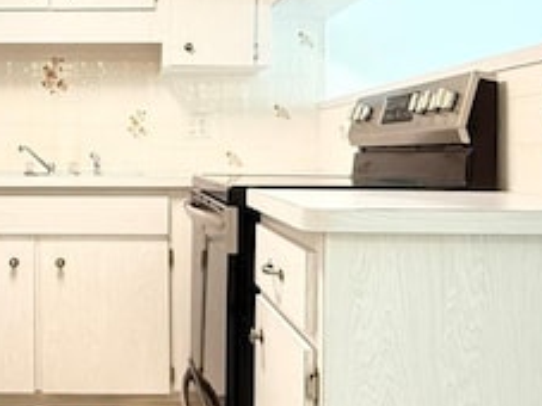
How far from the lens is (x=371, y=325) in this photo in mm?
1180

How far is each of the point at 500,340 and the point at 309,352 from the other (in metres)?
0.27

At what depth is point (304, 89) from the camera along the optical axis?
338cm

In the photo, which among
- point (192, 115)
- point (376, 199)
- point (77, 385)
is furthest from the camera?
point (192, 115)

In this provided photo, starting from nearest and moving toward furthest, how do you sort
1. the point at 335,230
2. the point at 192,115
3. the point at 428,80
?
the point at 335,230 < the point at 428,80 < the point at 192,115

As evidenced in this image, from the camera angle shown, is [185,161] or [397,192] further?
[185,161]

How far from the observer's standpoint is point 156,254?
277 cm

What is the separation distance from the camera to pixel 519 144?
5.74 ft

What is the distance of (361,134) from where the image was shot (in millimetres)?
2343

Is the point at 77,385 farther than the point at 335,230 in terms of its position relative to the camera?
Yes

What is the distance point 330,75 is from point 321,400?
233 centimetres

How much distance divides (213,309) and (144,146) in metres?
1.44

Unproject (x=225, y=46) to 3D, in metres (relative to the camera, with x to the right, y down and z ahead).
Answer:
(-0.19, -0.64, 3.00)

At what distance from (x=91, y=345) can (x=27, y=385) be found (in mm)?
288

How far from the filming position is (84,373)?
275cm

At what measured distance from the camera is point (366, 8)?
303cm

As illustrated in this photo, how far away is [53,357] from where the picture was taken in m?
2.72

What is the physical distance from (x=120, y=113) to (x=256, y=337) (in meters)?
1.79

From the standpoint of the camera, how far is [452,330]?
1.20m

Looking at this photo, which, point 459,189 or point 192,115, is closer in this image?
point 459,189

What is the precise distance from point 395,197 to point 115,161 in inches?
77.1

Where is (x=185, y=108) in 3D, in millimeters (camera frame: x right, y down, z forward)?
(-386, -423, 3278)

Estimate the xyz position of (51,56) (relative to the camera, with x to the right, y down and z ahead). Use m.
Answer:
(-0.97, -0.65, 3.11)
